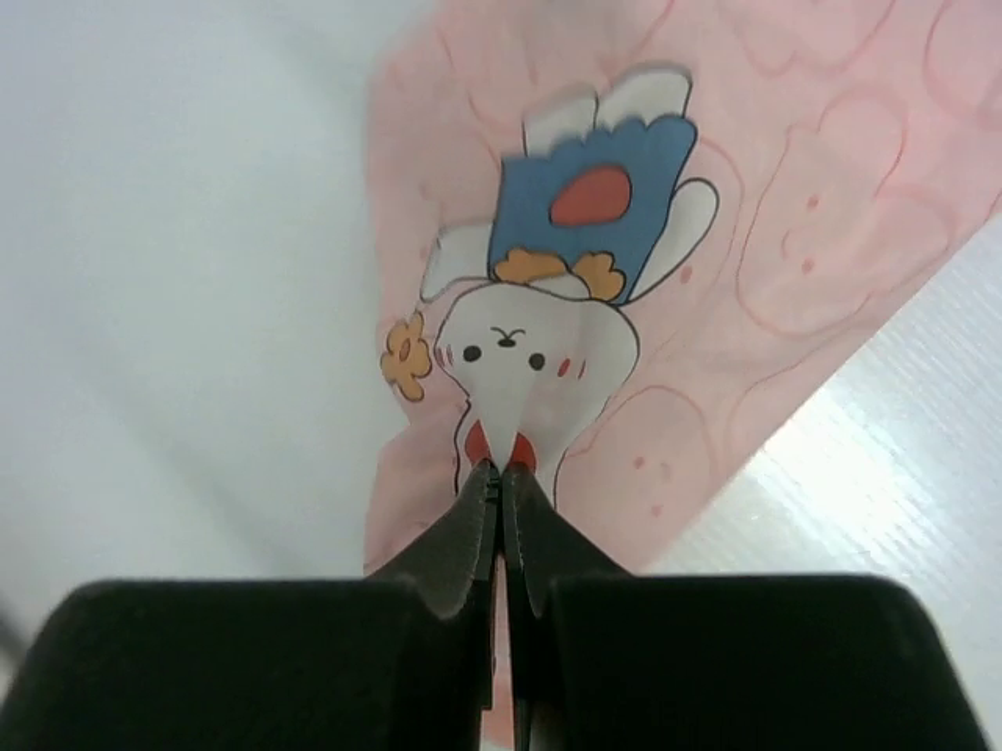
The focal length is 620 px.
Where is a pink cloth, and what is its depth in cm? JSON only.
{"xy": [847, 116], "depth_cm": 18.8}
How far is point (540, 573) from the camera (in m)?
0.081
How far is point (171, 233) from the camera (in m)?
0.244
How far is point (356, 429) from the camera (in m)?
0.238
